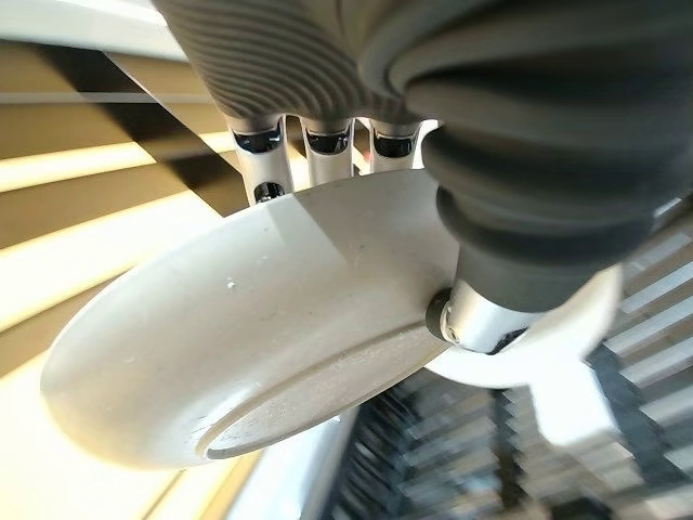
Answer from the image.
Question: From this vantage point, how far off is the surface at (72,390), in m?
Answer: About 0.107 m from the camera.

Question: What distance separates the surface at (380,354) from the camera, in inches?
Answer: Roughly 6.6 in from the viewpoint.

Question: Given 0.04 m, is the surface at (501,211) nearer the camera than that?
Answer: No.

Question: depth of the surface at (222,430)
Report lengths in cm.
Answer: Somewhere near 13.2 cm.

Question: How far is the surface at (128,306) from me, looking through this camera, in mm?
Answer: I'd estimate 97 mm.

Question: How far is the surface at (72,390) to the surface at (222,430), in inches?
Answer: About 2.0 in.

